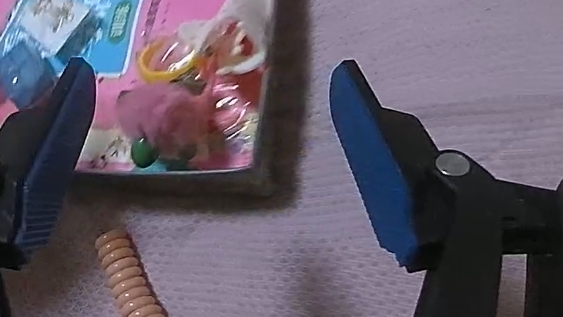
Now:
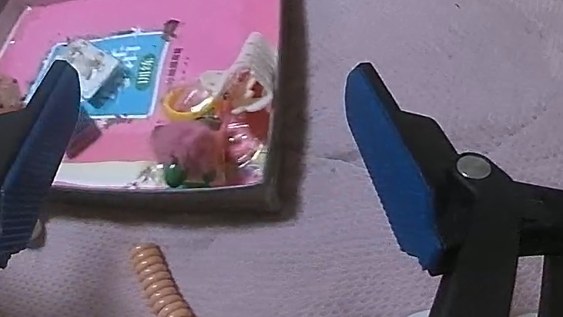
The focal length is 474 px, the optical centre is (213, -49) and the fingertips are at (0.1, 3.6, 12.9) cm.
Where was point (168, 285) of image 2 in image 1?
[139, 284]
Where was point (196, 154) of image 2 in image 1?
[170, 127]
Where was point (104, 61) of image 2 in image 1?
[73, 9]
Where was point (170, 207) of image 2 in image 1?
[142, 189]
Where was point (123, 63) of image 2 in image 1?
[95, 12]
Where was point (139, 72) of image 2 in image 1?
[113, 22]
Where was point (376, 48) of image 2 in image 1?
out of view
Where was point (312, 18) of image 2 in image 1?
out of view
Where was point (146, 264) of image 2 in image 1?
[114, 257]
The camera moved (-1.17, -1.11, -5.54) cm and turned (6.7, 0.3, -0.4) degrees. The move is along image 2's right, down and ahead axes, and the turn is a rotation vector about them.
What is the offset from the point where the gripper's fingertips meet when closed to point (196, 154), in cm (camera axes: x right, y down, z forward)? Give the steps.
Same point in image 1: (170, 127)
Lens distortion: too large to triangulate
Estimated depth: about 24.4 cm
Right of the camera: about -0.9 cm
Down from the camera: about 11.2 cm
Offset = (right, down, depth) - fingertips = (-0.9, 11.2, 24.4) - (0.1, 3.6, 12.9) = (-1.0, 7.6, 11.5) cm
Between the fingers? no
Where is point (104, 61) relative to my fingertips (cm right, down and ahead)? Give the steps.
Same point in image 1: (73, 9)
Lens distortion: small
Without the rotation = (73, 9) rotated by (-6.7, -0.3, 0.4) degrees = (67, 65)
Parallax in x = 67 - 104 = -37 px
Pixels from centre = 67 - 213 = -146 px
Depth = (focal length * move right - pixels from centre * move ahead) / parallax = (474 * (-1.17) - (-146) * (-5.54)) / (-37) = (-554.58 - 808.84) / (-37) = -1363.42 / (-37) = 36.8 cm
Right of the camera: about -8.8 cm
Down from the camera: about 8.8 cm
Offset = (right, down, depth) - fingertips = (-8.8, 8.8, 36.8) - (0.1, 3.6, 12.9) = (-8.9, 5.2, 23.9) cm
Between the fingers? no
